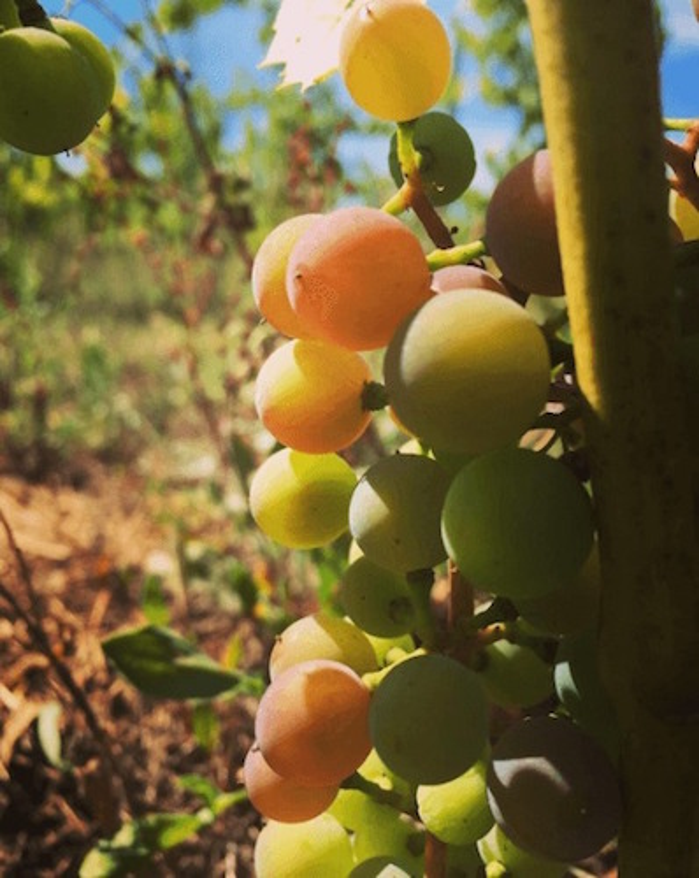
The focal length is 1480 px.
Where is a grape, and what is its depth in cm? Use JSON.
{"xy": [468, 371], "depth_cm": 13.4}
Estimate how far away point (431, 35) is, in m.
0.16
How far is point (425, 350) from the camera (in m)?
0.13
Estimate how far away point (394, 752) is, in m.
0.15
